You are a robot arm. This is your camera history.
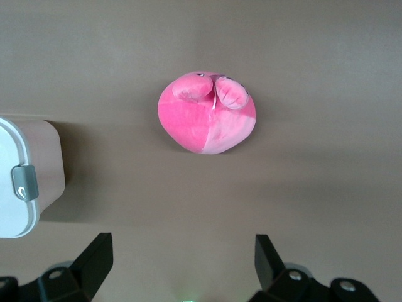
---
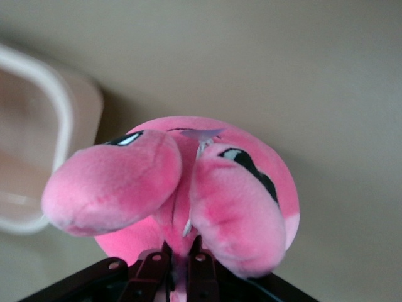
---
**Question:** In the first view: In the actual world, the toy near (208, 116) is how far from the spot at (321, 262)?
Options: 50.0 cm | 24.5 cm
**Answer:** 50.0 cm

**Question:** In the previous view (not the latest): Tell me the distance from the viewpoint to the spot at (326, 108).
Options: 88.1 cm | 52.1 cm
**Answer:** 52.1 cm

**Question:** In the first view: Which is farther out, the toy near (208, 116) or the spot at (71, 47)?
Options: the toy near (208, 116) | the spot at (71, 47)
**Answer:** the spot at (71, 47)

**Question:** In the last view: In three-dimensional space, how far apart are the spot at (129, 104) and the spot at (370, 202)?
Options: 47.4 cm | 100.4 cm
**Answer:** 47.4 cm

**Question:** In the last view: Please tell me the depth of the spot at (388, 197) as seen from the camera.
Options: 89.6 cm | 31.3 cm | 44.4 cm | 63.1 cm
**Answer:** 44.4 cm

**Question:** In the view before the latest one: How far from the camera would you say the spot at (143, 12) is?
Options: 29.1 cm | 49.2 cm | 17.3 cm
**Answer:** 49.2 cm

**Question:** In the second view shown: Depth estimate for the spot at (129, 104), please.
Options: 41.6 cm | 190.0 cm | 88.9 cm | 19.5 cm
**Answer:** 41.6 cm

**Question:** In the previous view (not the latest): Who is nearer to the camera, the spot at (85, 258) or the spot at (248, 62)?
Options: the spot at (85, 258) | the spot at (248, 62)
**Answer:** the spot at (85, 258)

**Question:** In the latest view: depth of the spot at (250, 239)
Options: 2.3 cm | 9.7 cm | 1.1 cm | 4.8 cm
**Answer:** 9.7 cm

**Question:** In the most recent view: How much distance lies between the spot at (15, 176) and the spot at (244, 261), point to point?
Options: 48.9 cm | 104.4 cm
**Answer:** 48.9 cm

